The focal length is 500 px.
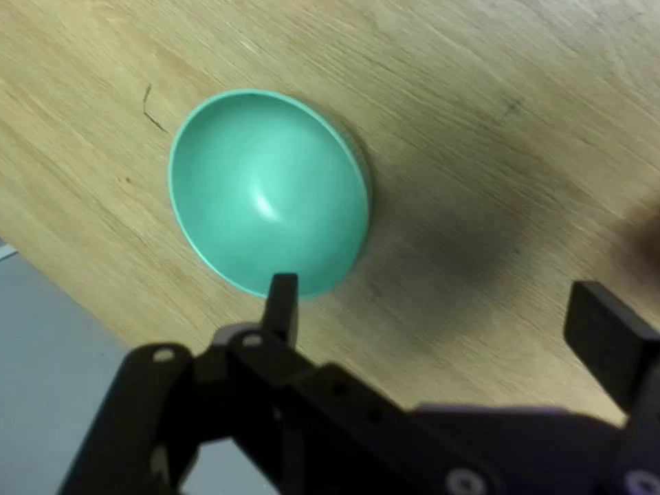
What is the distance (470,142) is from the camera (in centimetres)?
33.0

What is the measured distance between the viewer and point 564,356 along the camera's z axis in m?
0.367

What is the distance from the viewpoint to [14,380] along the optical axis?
842 mm

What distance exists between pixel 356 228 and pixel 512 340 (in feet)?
0.490

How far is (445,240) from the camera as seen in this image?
36.5cm

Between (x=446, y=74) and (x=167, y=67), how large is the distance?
8.48 inches

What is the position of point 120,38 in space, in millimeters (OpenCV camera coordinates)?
(-165, -165, 398)

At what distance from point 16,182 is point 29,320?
1.646 ft

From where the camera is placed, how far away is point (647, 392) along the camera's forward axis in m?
0.092

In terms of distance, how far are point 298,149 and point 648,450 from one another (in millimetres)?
319

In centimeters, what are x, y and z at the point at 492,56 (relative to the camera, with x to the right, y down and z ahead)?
(9.8, -11.5, 30.5)

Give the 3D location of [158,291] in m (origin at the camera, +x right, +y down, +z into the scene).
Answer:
(-0.170, 0.044, 0.499)

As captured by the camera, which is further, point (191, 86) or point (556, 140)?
point (191, 86)

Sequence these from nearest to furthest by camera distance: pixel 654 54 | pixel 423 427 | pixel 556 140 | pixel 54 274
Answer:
pixel 423 427 < pixel 654 54 < pixel 556 140 < pixel 54 274

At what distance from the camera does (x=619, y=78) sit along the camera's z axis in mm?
286

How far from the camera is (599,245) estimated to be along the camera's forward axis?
12.86 inches

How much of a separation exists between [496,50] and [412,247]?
14.5cm

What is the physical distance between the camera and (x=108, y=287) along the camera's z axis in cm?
52.4

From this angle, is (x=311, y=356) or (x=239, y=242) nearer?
(x=239, y=242)

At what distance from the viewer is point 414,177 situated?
0.354 m

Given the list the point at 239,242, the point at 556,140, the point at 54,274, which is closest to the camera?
the point at 556,140

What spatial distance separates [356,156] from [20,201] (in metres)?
0.395
